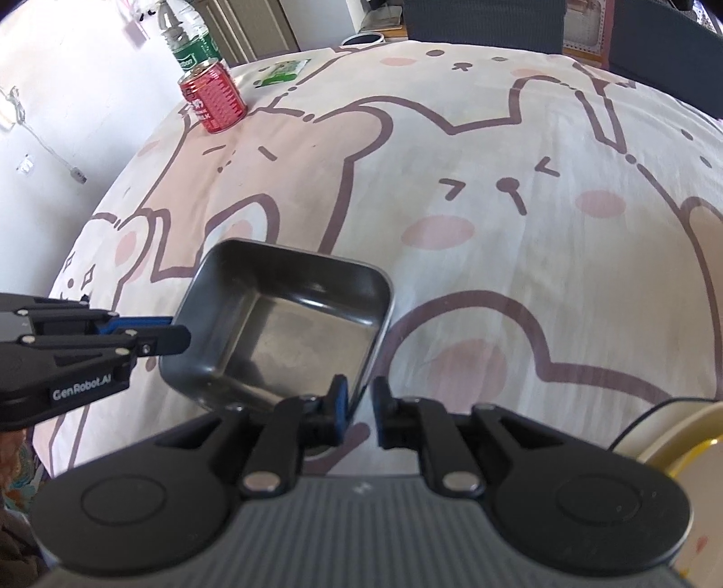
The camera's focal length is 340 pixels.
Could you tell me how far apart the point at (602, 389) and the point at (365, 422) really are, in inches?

6

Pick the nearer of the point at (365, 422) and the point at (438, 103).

point at (365, 422)

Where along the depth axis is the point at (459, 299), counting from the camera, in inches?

8

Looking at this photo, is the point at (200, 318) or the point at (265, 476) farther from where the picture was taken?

point at (200, 318)

